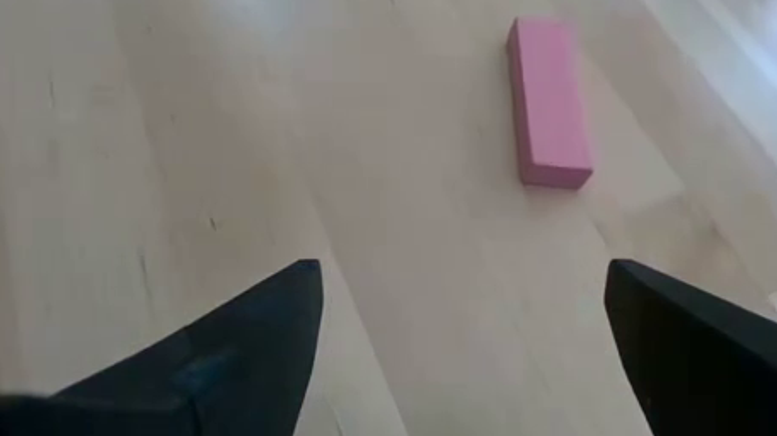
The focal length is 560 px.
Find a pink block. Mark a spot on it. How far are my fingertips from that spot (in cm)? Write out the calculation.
Where the fingertips would meet: pixel (469, 293), depth ≈ 10.9 cm
Pink block: pixel (547, 109), depth ≈ 21.2 cm
Ahead = object depth − fingertip depth = 21.2 − 10.9 = 10.3 cm
Right of the fingertips ≈ 4.0 cm
Down from the fingertips ≈ -5.3 cm
Distance = √(ahead² + right² + down²) = √(10.3² + 4.0² + (-5.3)²) = 12.3 cm
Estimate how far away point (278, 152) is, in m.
0.20
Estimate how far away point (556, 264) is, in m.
0.20
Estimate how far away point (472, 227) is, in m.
0.20
